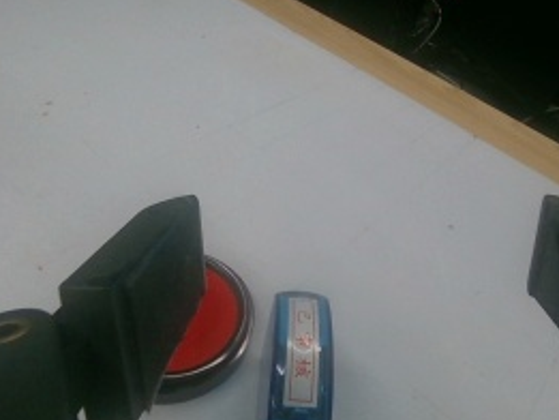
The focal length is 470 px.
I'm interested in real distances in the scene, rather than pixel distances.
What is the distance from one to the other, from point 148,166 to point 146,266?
21.9 centimetres

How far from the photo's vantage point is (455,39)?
1.761 meters

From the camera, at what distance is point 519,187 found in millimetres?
316

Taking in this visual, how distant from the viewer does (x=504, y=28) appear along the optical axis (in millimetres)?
1578

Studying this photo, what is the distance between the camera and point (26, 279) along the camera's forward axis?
0.724ft

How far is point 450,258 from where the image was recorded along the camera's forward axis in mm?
260

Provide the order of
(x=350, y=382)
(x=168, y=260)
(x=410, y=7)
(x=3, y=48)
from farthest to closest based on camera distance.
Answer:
(x=410, y=7) > (x=3, y=48) > (x=350, y=382) > (x=168, y=260)

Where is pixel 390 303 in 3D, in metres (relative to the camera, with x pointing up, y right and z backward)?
(-0.048, 0.057, -0.233)

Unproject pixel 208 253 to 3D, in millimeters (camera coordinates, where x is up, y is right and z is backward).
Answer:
(-22, -35, -242)

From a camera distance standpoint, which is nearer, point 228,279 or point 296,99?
point 228,279

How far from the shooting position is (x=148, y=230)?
0.083 m

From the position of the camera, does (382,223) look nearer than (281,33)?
Yes

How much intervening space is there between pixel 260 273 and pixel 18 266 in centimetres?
11.0

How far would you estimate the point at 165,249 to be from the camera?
0.267 feet

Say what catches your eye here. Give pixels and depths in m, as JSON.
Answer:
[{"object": "blue stamp", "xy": [300, 388], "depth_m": 0.141}, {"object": "white desk", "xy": [73, 127], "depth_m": 0.299}]

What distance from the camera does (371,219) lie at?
27.4cm

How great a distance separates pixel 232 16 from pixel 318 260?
293 mm

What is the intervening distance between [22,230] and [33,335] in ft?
0.648
